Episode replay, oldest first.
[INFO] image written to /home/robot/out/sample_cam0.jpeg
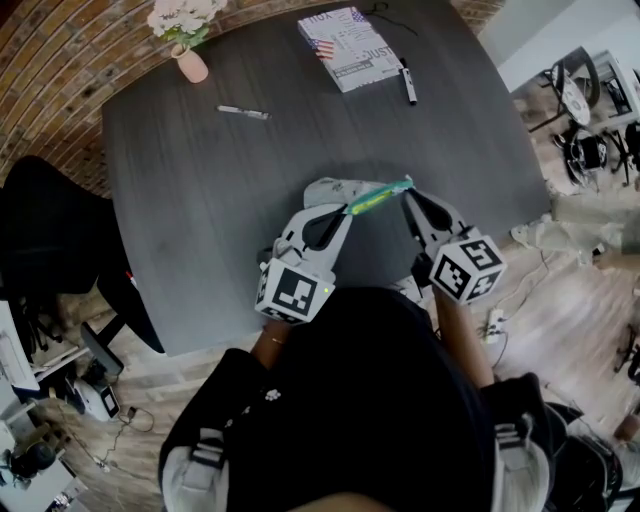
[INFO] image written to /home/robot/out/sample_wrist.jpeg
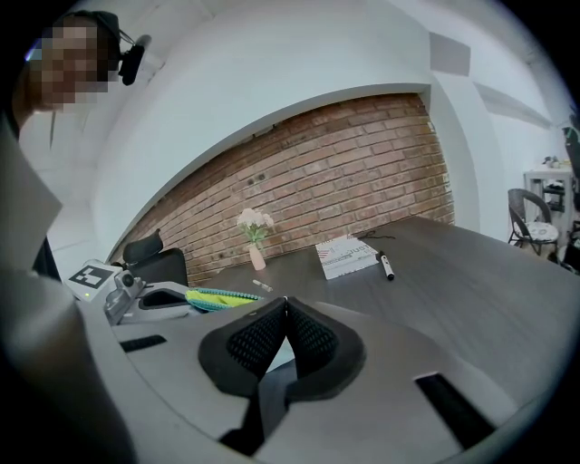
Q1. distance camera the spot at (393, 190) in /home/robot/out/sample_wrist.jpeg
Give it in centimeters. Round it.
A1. 58 centimeters

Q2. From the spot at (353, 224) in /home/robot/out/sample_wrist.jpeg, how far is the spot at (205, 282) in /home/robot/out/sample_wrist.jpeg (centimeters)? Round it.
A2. 115 centimeters

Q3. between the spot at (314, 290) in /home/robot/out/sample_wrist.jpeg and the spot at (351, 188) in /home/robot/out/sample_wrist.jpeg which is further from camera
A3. The spot at (351, 188) in /home/robot/out/sample_wrist.jpeg

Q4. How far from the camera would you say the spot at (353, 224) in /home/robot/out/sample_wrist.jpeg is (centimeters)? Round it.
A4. 66 centimeters

